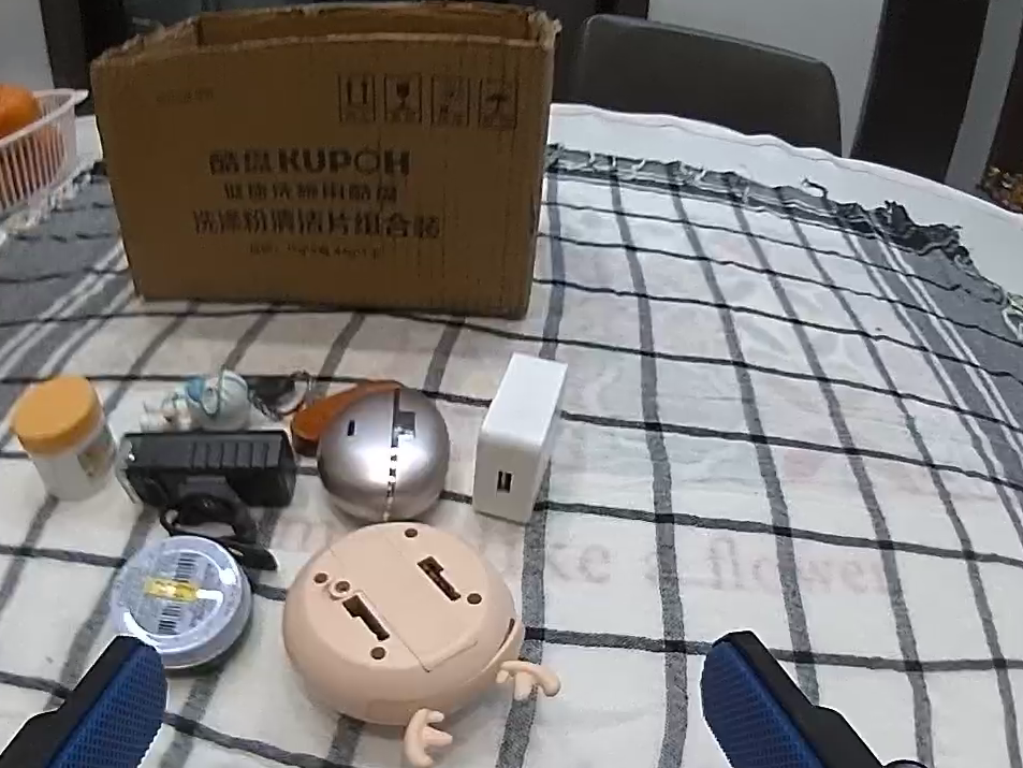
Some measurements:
Planning a pinch grasp on the white charger at (x=519, y=425): how wide is it? 2.5 centimetres
How long do you think the white charger at (x=519, y=425) is? 6.2 centimetres
I'm trying to figure out if the round beige toy at (x=399, y=624) or the cardboard box at (x=340, y=155) is closer to the camera. Which? The round beige toy
Let me check the distance from the white charger at (x=519, y=425) to the cardboard box at (x=340, y=155). 16.1 centimetres
